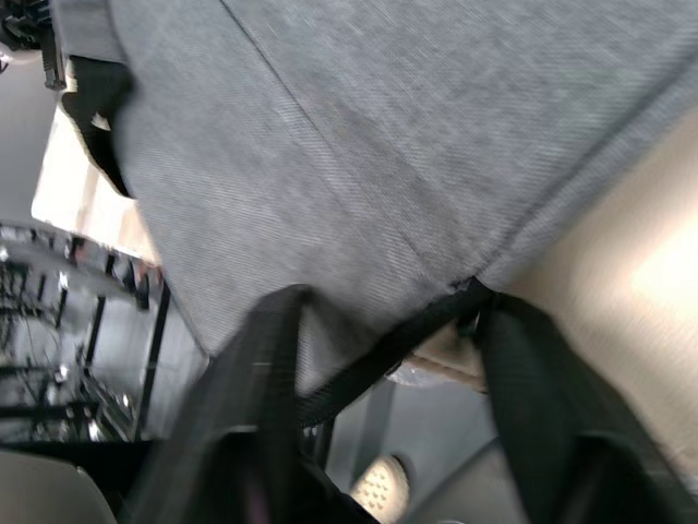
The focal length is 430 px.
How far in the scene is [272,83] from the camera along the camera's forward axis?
109 mm

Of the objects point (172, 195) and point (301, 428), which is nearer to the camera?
point (301, 428)

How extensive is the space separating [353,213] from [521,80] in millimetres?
41

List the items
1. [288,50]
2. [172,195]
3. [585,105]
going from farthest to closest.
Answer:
1. [172,195]
2. [288,50]
3. [585,105]

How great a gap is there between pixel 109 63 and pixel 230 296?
11.6 centimetres

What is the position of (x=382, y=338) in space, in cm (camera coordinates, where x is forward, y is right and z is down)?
(8.9, 0.7, 1.6)

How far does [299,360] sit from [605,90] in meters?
0.069

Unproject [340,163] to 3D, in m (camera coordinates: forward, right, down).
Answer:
(0.094, -0.002, -0.022)

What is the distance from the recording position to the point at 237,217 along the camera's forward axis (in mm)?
119

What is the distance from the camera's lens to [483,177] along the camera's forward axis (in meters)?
0.075

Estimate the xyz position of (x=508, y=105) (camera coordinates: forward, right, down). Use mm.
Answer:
(77, 29, -29)

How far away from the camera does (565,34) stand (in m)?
0.071

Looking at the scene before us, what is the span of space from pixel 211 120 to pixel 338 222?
0.196ft

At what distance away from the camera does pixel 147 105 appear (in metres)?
0.153

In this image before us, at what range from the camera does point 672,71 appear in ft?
0.207

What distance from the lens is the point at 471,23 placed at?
81mm

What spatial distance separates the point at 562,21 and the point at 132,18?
0.170 m

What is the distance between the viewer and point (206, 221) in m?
0.128

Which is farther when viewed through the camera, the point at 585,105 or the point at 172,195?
the point at 172,195

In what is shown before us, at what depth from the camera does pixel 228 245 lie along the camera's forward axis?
121 millimetres

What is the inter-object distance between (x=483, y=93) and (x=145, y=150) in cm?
12.2

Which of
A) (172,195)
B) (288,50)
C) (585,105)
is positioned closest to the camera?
(585,105)
